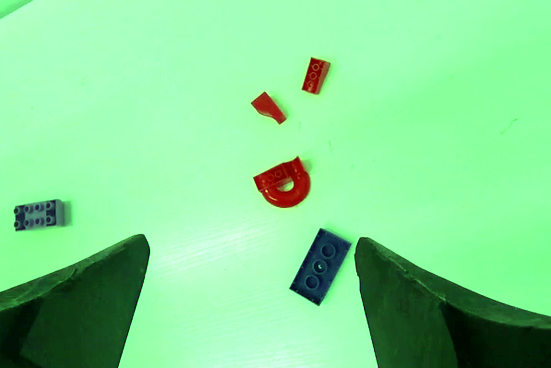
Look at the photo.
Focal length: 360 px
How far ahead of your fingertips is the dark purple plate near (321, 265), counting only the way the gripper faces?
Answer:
0.086 metres
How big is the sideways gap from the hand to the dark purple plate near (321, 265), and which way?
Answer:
right 0.058 metres
